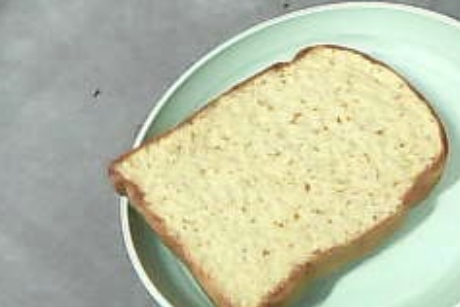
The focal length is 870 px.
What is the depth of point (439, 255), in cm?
39.0
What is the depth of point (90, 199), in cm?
48.4
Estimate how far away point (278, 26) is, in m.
0.462
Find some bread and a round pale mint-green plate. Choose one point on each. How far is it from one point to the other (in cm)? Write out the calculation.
Bread: at (297, 170), depth ≈ 41.1 cm
Round pale mint-green plate: at (457, 241), depth ≈ 39.0 cm
Offset in the image plane ≈ 7.5 cm
Depth offset = 41.1 - 39.0 = 2.1 cm
Total distance = √(offset in the image plane² + depth offset²) = √(7.5² + 2.1²) = 7.8 cm
